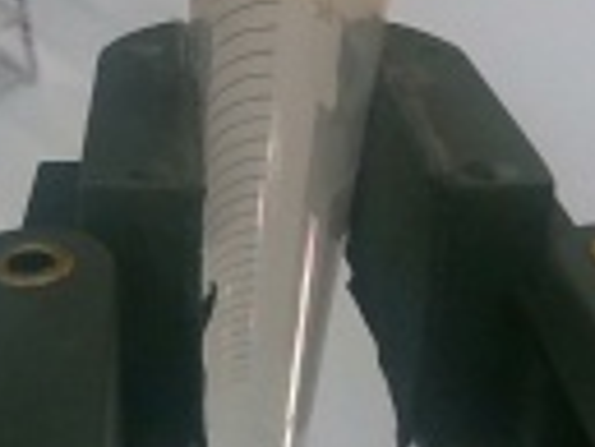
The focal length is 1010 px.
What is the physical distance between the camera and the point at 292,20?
7.5 centimetres

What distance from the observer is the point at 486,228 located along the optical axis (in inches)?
3.06

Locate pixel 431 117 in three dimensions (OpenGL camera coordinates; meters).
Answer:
(0.011, 0.009, -0.084)

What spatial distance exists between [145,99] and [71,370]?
0.03 meters

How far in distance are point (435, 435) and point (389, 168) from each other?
0.02m

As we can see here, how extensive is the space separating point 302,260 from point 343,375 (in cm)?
19.9

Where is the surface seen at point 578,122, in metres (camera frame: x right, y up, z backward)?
(0.101, 0.038, -0.373)

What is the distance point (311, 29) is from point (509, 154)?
18 mm

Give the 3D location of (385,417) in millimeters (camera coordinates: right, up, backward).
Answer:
(23, -52, -282)

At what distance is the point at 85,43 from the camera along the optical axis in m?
0.41

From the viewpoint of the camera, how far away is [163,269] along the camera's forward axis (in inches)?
3.02

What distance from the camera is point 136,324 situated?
3.07 inches

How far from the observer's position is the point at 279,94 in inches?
3.18

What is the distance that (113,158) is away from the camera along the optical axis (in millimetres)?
77

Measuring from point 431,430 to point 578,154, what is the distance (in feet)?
0.95

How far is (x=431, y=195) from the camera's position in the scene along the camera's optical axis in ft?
0.25

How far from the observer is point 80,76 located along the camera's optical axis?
391mm

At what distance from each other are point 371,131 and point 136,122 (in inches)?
0.85
